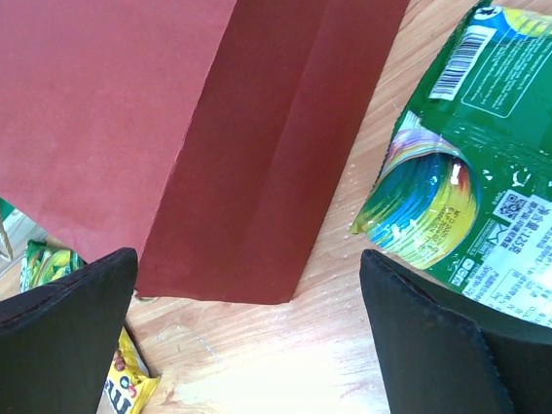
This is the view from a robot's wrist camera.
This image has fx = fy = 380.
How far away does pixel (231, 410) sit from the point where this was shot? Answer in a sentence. In camera coordinates, pixel (231, 410) has a depth of 28.1 centimeters.
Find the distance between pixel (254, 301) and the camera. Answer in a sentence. Looking through the camera, pixel (254, 301) is about 23.0 centimeters away.
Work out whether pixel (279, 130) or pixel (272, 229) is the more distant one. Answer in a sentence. Of the pair pixel (279, 130) and pixel (272, 229), the one farther out is pixel (272, 229).
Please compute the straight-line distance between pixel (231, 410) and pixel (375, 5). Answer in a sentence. The straight-line distance between pixel (231, 410) and pixel (375, 5) is 28.6 centimeters.
